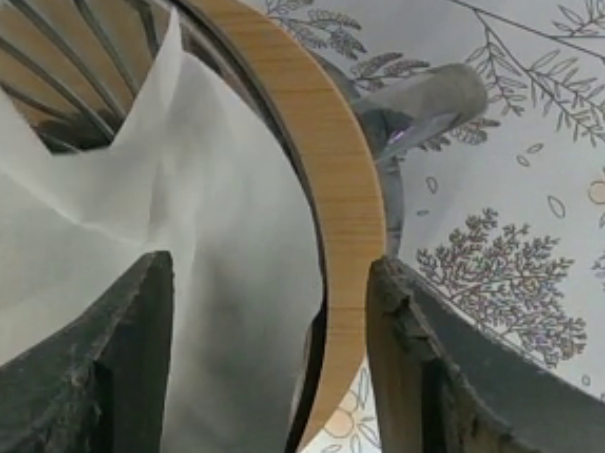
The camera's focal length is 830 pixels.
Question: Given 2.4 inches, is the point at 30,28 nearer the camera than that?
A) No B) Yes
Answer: A

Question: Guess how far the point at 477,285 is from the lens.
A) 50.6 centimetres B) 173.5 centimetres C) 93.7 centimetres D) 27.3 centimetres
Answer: D

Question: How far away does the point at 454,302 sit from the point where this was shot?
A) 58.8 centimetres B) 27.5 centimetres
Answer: B

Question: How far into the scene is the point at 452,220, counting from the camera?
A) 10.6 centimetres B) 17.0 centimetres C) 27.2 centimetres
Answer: C

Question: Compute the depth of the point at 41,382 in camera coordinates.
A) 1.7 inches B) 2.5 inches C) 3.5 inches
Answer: C

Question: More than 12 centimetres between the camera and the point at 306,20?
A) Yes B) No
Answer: A

